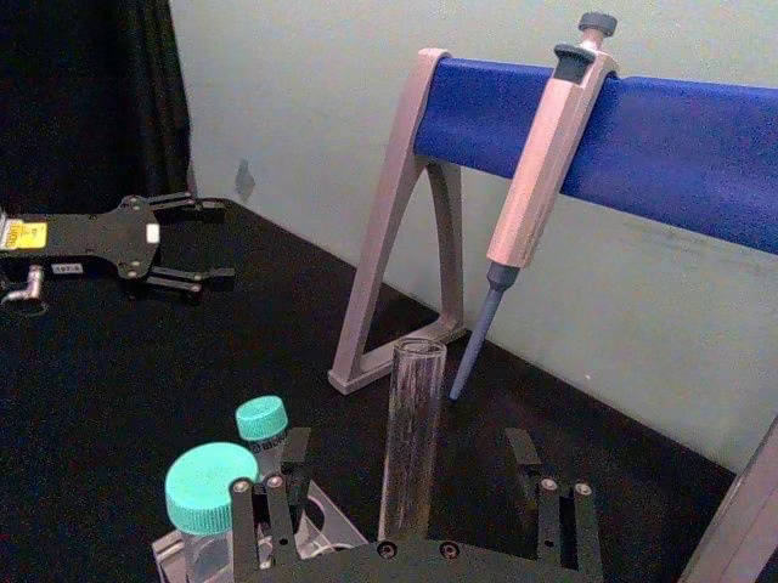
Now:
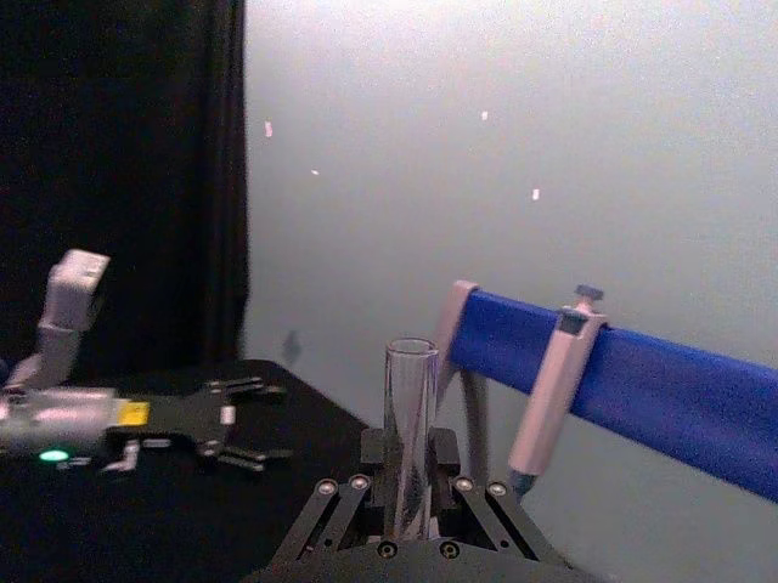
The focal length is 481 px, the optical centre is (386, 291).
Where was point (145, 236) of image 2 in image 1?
[45, 52]
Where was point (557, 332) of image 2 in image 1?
[551, 82]
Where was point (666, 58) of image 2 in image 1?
out of view
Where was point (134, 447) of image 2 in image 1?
[36, 273]
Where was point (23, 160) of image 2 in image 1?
out of view
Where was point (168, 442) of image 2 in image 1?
[80, 267]
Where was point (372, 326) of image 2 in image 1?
[329, 141]
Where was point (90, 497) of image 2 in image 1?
[26, 341]
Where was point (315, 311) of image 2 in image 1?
[264, 133]
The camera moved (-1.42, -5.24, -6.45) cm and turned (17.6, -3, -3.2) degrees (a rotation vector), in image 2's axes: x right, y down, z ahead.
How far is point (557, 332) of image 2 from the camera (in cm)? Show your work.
Same point in image 1: (551, 82)
Lens distortion: small
With the camera's turn undone = (551, 82) rotated by (-17.6, 3, 3.2) degrees = (573, 248)
Disparity in y = 248 - 332 = -84 px
Pixels from centre = 248 - 291 = -43 px
Depth = (focal length * move down - pixels from centre * move ahead) / disparity = (481 * (-5.24) - (-43) * (-6.45)) / (-84) = (-2520.44 - 277.35) / (-84) = -2797.79 / (-84) = 33.3 cm
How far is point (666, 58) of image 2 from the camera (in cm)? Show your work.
Same point in image 1: out of view, so can't triangulate
Estimated depth: about 38.8 cm
